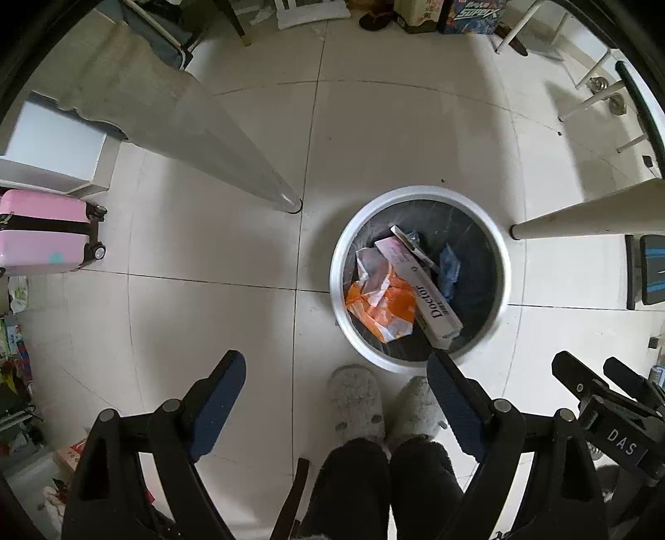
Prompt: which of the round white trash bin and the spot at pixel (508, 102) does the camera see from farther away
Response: the spot at pixel (508, 102)

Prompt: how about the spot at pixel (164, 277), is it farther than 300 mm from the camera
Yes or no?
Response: yes

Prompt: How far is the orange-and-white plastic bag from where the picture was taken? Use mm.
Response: 302 mm

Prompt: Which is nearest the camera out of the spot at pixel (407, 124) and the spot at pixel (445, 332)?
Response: the spot at pixel (445, 332)

